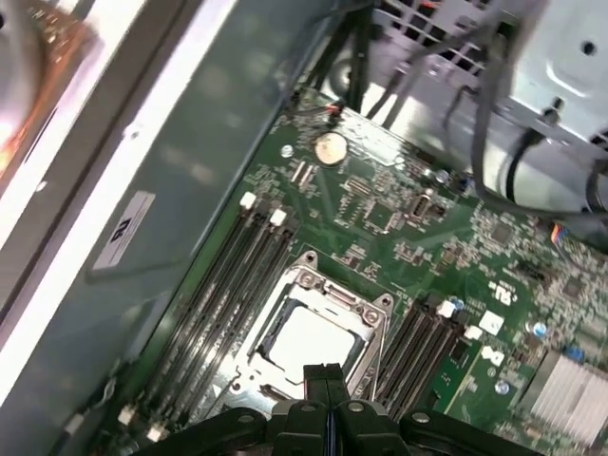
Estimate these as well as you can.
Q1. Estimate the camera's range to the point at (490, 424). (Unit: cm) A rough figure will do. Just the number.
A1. 24

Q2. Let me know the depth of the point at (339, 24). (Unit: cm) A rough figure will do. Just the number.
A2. 26

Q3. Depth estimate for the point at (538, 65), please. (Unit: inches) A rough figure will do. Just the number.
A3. 6

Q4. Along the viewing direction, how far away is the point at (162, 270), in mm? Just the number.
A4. 195

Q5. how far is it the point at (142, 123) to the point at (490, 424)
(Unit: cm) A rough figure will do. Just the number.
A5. 26

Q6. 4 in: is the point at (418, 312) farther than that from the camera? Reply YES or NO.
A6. YES.

